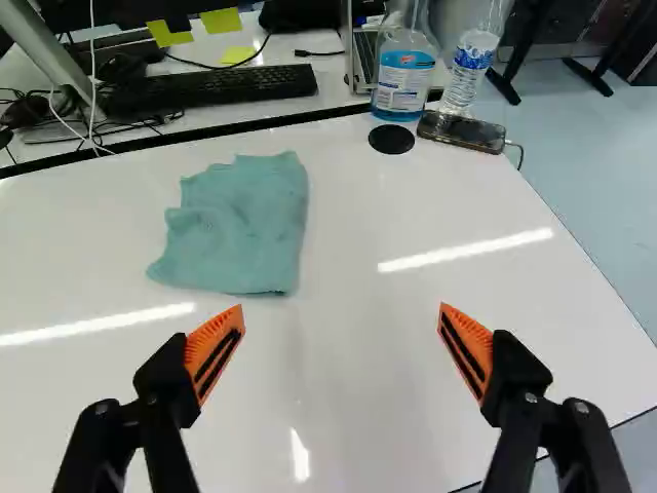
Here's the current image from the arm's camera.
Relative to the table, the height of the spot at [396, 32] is 14.2 cm.
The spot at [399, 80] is 8.0 cm above the table.
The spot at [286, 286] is 1.5 cm above the table.
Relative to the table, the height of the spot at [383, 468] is 0.0 cm.
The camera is 30.6 cm above the table.
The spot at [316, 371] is 0.0 cm above the table.
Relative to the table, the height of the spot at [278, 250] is 2.0 cm.
